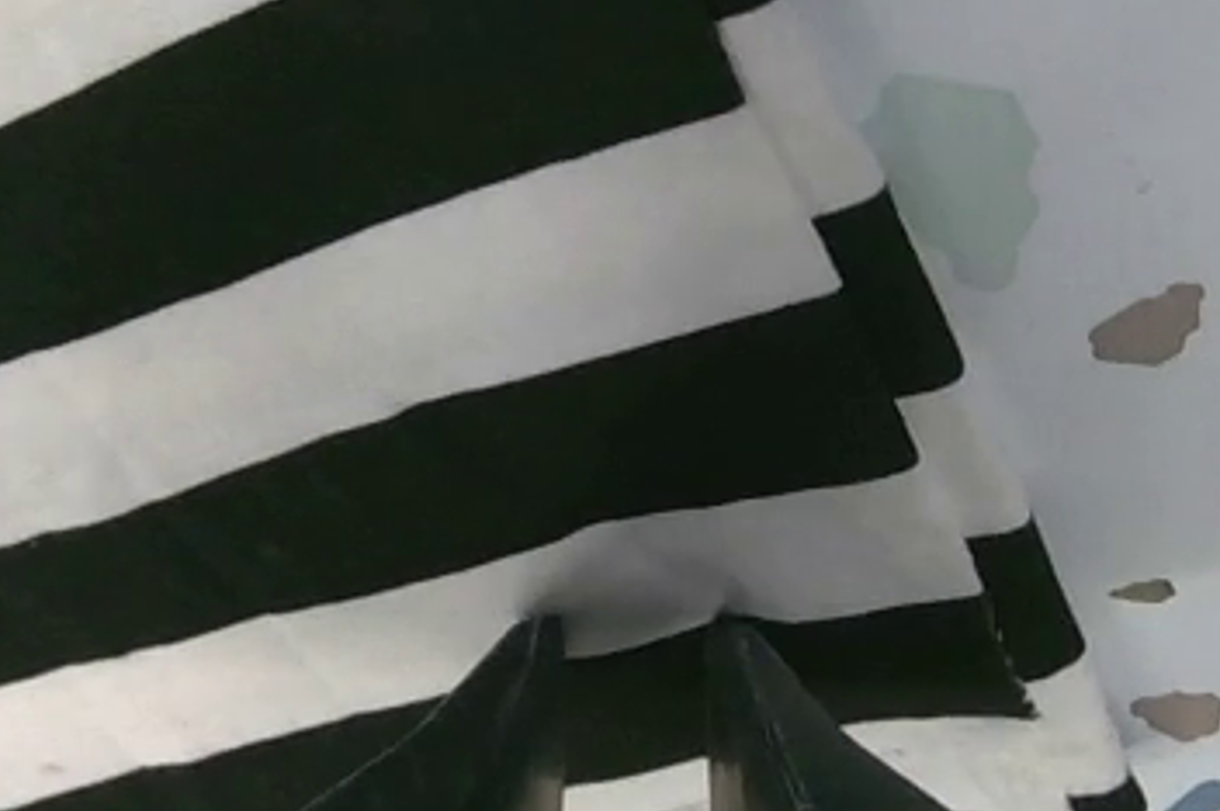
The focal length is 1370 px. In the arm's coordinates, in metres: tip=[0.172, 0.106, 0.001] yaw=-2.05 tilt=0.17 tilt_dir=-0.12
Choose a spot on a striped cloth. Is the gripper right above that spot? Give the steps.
Striped cloth: pixel (195, 202)
Spot straight below the gripper: (631, 656)
Error right in the image ~ -0.035 m
Error up in the image ~ 0.055 m
Image right, in the arm's axes = (cos(yaw), sin(yaw)) = (cos(-2.05), sin(-2.05)) = (-0.461, -0.887)
Image up, in the arm's axes = (-sin(yaw), cos(yaw)) = (0.887, -0.461)
Move = error right * image right + error up * image up = -0.035 * (-0.461, -0.887) + 0.055 * (0.887, -0.461) = (0.065, 0.006) m
Goal = tip + move = (0.172, 0.106) + (0.065, 0.006) = (0.237, 0.112) m
Length of the move = sqrt(0.065**2 + 0.006**2) = 0.065 m
Lined up (within 0.02 m)? 0.065 >= 0.02, so no
